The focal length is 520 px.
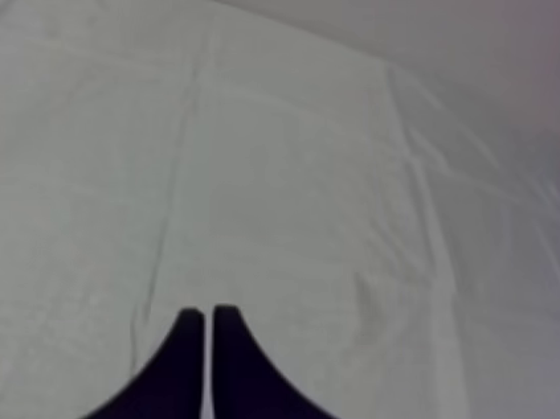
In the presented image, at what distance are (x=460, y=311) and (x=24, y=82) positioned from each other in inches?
15.77

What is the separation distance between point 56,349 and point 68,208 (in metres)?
0.106

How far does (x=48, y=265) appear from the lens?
28.6 centimetres

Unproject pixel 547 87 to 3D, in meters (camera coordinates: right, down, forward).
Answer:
(0.385, -0.171, 0.650)

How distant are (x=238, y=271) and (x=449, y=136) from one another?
0.336m

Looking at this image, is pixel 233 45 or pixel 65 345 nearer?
pixel 65 345

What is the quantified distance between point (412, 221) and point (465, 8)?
32.7 cm

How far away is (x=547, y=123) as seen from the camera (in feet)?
2.267

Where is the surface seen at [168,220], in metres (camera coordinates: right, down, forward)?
(-0.075, 0.007, 0.343)

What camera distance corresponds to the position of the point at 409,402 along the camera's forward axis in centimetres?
30.0

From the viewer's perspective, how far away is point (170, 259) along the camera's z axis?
320mm

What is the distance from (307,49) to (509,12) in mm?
271

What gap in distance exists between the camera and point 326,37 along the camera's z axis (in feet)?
2.025

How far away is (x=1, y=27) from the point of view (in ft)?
1.414

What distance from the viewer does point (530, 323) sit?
0.390 metres

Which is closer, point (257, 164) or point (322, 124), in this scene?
point (257, 164)

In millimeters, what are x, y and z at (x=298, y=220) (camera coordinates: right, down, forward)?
(14, 8, 382)

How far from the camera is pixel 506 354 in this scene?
356 millimetres

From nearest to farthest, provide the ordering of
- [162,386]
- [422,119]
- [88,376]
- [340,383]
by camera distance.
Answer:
1. [162,386]
2. [88,376]
3. [340,383]
4. [422,119]

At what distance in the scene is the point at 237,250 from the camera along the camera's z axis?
343 millimetres

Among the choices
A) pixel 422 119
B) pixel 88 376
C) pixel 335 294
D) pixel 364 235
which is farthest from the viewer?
pixel 422 119

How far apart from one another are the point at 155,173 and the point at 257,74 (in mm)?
191

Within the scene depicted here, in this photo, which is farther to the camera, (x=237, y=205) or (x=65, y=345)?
(x=237, y=205)
